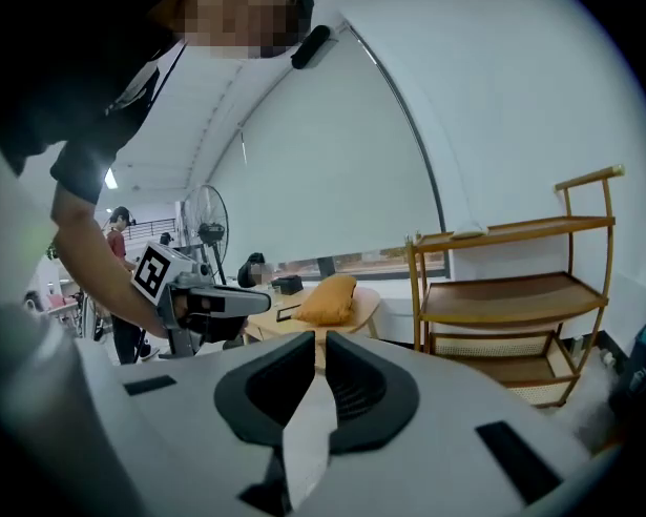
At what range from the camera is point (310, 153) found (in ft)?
3.737

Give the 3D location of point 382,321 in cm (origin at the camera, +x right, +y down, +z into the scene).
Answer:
(33.2, 34.7, 82.3)

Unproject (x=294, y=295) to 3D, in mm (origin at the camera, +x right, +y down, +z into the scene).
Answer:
(-177, 234, 973)

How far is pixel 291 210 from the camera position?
1.372m

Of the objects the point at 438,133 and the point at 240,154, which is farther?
the point at 240,154

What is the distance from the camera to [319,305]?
54.7 cm

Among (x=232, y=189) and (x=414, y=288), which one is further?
(x=232, y=189)

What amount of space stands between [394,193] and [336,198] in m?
0.401

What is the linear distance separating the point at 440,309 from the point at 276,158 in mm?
1702

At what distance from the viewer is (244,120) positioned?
154.1 centimetres

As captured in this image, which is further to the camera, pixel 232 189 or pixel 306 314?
pixel 232 189

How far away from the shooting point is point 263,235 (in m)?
1.706

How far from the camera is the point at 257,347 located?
79mm

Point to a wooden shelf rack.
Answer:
(507,296)

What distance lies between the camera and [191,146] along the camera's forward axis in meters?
1.858

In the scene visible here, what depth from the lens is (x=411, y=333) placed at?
0.737 m

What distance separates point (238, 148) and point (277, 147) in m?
0.949

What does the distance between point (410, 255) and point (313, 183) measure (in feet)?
3.264
